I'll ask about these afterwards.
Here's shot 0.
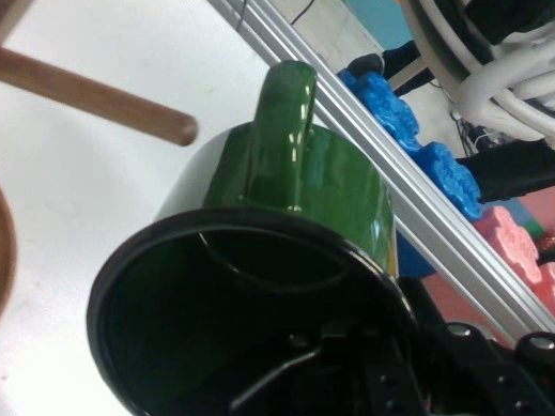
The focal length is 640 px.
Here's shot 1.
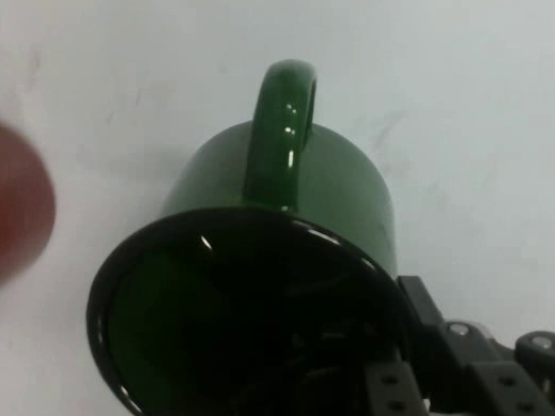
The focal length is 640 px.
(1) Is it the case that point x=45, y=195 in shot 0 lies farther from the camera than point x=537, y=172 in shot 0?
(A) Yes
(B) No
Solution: B
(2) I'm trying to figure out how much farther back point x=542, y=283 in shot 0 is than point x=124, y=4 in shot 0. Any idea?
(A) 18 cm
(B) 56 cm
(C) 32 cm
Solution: B
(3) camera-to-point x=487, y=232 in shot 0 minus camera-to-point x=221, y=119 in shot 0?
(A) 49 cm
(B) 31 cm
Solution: A
